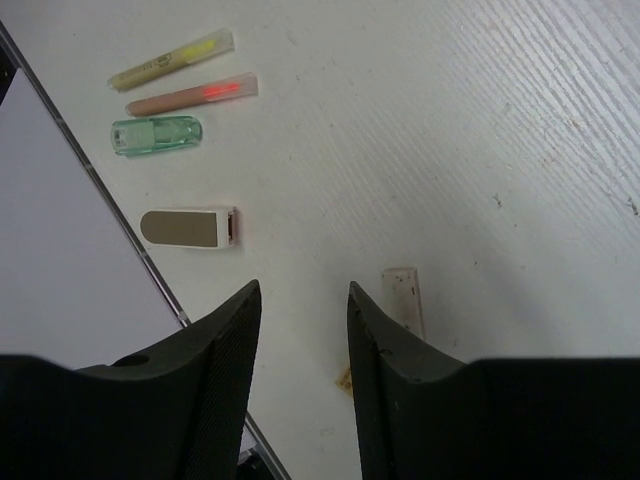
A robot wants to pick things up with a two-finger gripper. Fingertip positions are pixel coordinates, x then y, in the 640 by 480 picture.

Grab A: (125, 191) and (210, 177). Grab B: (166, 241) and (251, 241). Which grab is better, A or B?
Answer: B

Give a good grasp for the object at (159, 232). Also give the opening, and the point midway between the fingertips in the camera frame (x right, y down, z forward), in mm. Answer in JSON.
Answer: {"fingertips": [[201, 191], [205, 256]], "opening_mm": 49, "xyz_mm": [-87, -16, 292]}

